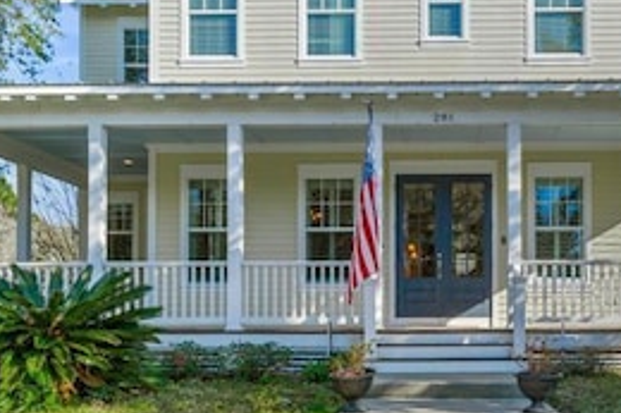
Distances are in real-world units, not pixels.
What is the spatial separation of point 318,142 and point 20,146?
187 inches

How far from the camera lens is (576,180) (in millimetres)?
11444

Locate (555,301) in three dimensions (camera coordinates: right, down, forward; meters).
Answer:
(3.54, 1.37, 10.07)

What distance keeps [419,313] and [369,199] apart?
12.2 feet

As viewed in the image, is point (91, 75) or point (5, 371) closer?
point (5, 371)

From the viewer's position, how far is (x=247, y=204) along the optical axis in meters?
12.4

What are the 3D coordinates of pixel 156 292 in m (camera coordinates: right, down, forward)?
(-2.12, 1.26, 10.84)

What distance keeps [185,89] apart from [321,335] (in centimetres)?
371

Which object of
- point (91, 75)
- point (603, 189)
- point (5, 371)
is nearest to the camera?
point (5, 371)

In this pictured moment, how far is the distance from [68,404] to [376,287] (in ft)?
12.8

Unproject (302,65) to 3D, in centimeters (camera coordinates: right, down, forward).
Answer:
(-5, -220, 1210)

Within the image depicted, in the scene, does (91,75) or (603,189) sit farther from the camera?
(91,75)

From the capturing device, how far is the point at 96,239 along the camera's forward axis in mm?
10347

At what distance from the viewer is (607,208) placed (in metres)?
11.3

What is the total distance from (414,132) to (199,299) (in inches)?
153

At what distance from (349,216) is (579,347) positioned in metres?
4.35

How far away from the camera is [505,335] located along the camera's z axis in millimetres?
9321

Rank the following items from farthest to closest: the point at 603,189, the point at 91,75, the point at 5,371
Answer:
the point at 91,75, the point at 603,189, the point at 5,371

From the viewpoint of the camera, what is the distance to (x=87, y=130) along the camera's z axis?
36.8 feet

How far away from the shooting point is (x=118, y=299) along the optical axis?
8080 mm

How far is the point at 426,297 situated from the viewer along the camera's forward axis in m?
11.3

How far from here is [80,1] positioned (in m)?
14.2

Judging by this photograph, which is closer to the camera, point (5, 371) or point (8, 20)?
point (5, 371)
